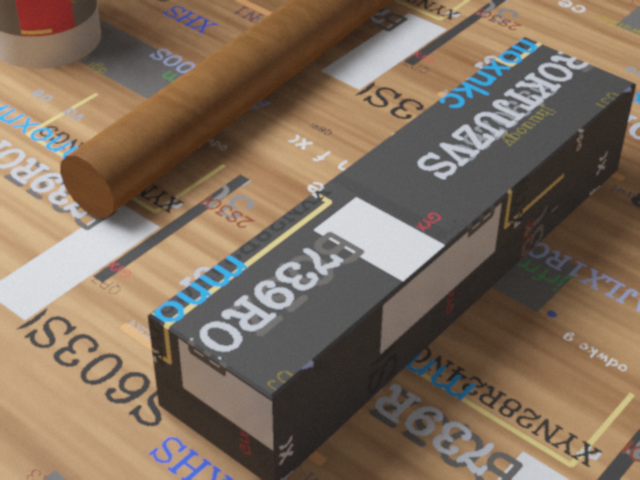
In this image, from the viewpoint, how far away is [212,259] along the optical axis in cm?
39.8

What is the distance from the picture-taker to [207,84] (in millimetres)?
430

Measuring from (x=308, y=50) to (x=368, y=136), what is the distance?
4.4 centimetres

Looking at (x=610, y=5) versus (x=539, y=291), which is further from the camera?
(x=610, y=5)

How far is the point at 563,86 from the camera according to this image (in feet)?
1.33

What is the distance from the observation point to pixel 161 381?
0.34m

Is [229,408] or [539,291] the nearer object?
[229,408]

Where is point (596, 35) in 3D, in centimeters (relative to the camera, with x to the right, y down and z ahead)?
(11.6, -8.6, 50.2)

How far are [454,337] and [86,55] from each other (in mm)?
208

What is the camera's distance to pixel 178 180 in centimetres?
42.8

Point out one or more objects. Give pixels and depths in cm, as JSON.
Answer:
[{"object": "box", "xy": [384, 257], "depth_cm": 34.2}]

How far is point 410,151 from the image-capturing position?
37.9cm

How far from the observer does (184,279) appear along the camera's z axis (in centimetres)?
39.0

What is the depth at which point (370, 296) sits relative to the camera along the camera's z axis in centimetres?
33.0

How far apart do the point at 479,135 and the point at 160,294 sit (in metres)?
0.11

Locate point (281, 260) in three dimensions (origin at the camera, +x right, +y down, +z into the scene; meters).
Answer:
(-0.011, 0.006, 0.340)

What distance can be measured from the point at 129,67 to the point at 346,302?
0.641ft

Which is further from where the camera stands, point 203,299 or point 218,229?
point 218,229
